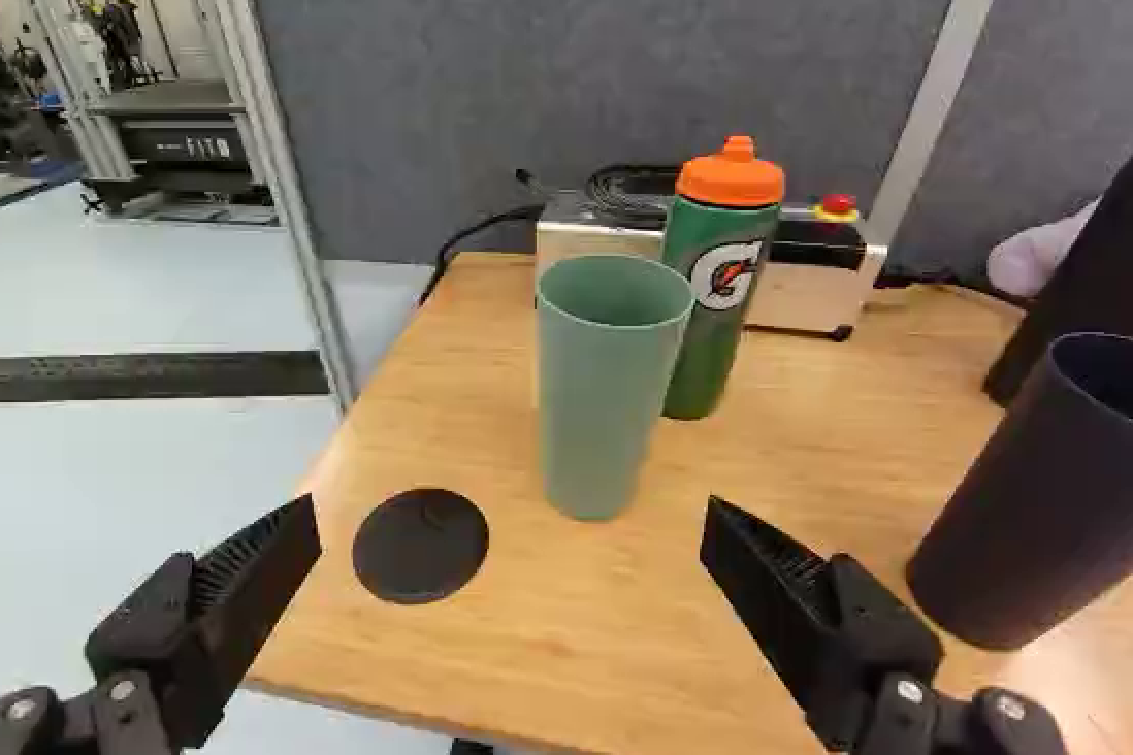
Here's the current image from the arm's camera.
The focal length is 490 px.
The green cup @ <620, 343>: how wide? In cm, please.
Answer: Probably around 7.2 cm.
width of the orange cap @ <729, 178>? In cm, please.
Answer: It's about 6.2 cm across.
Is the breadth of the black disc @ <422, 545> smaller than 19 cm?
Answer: yes
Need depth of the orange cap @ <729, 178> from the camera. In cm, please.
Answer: I'd estimate 31.9 cm.
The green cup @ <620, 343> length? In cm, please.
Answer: About 17.4 cm.
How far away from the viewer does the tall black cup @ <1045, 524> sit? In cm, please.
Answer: Close to 21.9 cm.
